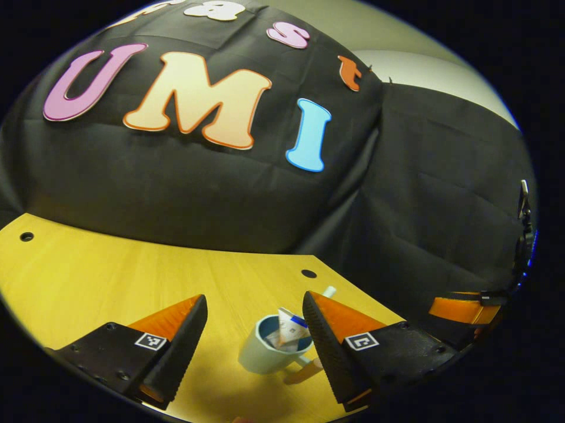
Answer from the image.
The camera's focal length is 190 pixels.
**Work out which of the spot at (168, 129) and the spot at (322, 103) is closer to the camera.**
the spot at (168, 129)

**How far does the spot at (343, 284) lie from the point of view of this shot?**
577 millimetres

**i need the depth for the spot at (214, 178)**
469 millimetres

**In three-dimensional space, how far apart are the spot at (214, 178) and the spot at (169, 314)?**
433 millimetres

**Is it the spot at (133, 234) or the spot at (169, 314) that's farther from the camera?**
the spot at (133, 234)

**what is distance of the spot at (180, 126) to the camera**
370 millimetres

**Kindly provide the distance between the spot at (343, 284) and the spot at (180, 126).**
720 millimetres

